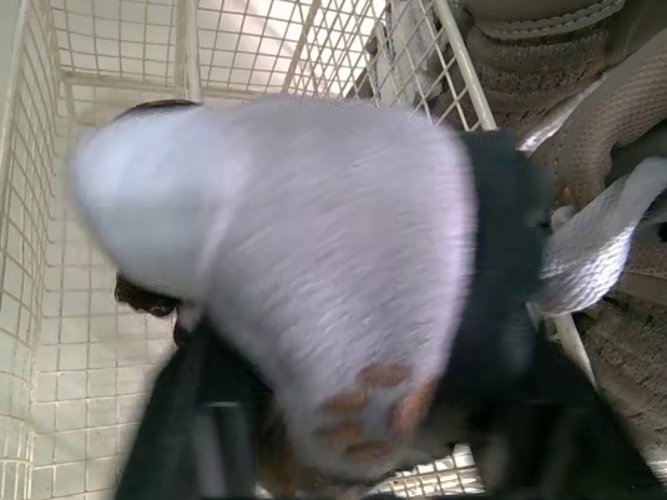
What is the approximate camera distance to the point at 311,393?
6.3cm

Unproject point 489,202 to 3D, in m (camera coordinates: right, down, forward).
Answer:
(0.021, -0.007, 0.067)

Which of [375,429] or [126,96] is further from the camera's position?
[126,96]

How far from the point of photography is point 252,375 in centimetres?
7.0

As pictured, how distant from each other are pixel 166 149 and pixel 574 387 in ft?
0.22

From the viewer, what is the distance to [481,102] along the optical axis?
119 mm

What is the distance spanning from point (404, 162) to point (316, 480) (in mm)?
49

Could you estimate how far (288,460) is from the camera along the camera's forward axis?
71 millimetres

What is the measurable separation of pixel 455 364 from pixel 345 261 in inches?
0.84

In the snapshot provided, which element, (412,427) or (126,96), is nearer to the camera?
(412,427)

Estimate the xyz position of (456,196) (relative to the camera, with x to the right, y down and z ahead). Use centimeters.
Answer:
(1.6, -0.7, 6.4)

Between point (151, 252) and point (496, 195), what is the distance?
0.157 ft

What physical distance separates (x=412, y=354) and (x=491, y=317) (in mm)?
13

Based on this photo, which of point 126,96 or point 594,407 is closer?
point 594,407

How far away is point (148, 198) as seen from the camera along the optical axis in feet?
0.21

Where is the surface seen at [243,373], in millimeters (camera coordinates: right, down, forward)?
(-13, 18, 71)

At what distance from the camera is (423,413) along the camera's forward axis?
2.61 inches

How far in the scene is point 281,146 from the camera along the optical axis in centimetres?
6.4

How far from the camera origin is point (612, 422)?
2.66 inches

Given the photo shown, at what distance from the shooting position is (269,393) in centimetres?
6.8
